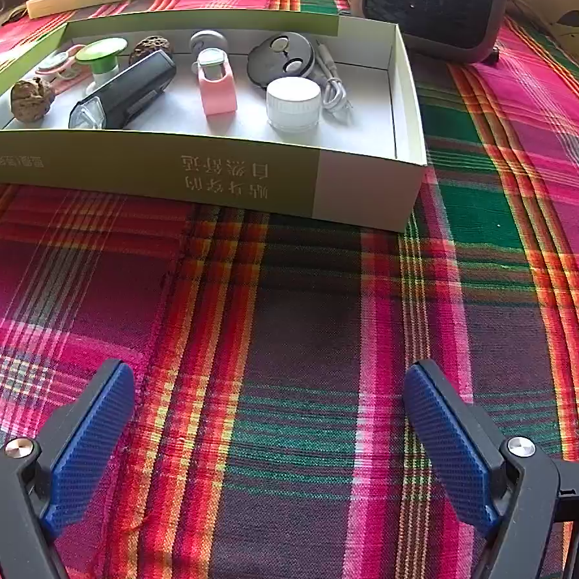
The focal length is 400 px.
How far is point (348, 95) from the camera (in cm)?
21.6
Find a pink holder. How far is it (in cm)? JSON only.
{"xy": [217, 87], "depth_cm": 18.9}
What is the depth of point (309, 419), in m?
0.113
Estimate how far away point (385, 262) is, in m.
0.147
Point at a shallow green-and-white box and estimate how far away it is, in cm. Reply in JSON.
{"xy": [172, 169], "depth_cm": 15.0}
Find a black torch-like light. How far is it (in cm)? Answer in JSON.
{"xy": [133, 90], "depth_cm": 18.9}
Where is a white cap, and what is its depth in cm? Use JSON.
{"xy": [294, 103], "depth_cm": 18.1}
